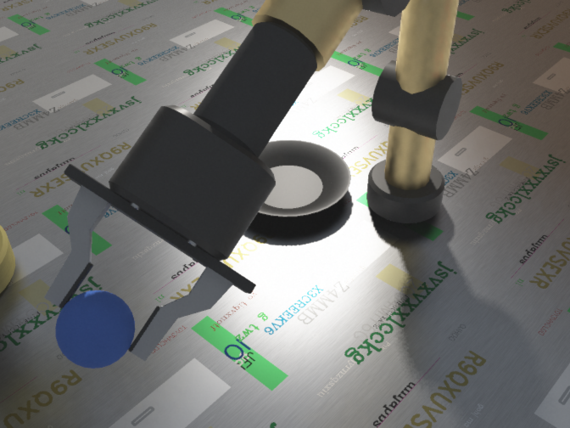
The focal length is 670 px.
Which is farther from the spot the photo was taken from, the plate at (304, 177) or the spot at pixel (163, 351)?
1) the spot at pixel (163, 351) 2) the plate at (304, 177)
2)
Which is farther from the spot the photo was taken from, the ball at (95, 329) or the spot at pixel (525, 46)?
1) the ball at (95, 329) 2) the spot at pixel (525, 46)
2)
Which is farther from the spot the photo was taken from, the spot at pixel (423, 132) or the spot at pixel (439, 142)?
1) the spot at pixel (423, 132) 2) the spot at pixel (439, 142)
2)
Which is farther from the spot the photo was taken from, the spot at pixel (114, 25) or the spot at pixel (321, 167)?
1) the spot at pixel (114, 25) 2) the spot at pixel (321, 167)
1)
What distance is there between the plate at (304, 177) and the ball at (95, 329)?
1) 18.8 inches 2) 9.5 inches 3) 37.2 inches
1)
